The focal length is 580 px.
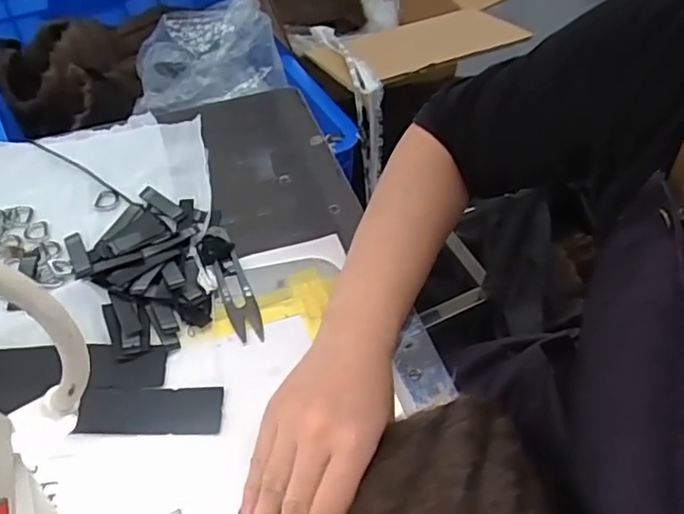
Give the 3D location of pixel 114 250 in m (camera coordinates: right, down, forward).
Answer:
(-0.173, -0.005, 0.444)

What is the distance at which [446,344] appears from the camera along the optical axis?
1129 mm

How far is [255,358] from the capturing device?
0.405 m

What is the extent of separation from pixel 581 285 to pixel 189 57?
1024 mm

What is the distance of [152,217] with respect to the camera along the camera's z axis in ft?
1.546

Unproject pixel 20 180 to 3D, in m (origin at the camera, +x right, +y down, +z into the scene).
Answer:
(-0.270, -0.064, 0.490)

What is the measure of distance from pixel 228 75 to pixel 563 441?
47.9cm

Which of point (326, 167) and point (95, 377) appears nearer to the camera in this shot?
point (95, 377)

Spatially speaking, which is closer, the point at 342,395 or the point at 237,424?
the point at 342,395

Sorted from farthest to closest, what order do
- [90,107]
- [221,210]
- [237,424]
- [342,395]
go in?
[90,107] → [221,210] → [237,424] → [342,395]

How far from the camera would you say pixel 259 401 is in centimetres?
38.6

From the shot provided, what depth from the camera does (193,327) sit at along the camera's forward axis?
0.411 meters

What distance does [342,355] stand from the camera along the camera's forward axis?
14.49 inches

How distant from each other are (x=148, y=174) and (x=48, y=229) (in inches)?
3.59

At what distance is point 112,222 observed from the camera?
18.33 inches

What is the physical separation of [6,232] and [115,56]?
495 millimetres

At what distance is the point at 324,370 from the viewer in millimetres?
357

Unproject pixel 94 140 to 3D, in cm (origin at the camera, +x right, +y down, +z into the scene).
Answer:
(-22.3, -10.5, 52.6)

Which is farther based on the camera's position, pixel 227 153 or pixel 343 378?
pixel 227 153

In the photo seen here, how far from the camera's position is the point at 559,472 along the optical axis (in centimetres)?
40.4

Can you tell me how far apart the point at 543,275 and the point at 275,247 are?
3.037 feet

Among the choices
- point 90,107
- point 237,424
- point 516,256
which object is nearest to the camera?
point 237,424

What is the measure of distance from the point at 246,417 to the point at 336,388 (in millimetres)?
74
